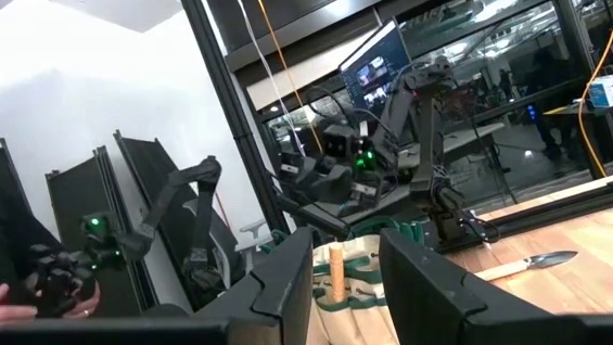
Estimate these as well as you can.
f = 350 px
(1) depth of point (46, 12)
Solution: ~2.87 m
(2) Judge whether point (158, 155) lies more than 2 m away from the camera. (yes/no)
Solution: yes
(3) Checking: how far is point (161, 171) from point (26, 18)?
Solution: ~1.53 m
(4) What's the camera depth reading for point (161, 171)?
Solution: ~3.13 m
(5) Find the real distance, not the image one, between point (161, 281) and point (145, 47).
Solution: ~2.21 m
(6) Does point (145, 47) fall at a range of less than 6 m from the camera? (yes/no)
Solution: yes
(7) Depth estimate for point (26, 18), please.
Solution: ~2.82 m
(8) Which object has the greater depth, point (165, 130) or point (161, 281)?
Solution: point (165, 130)
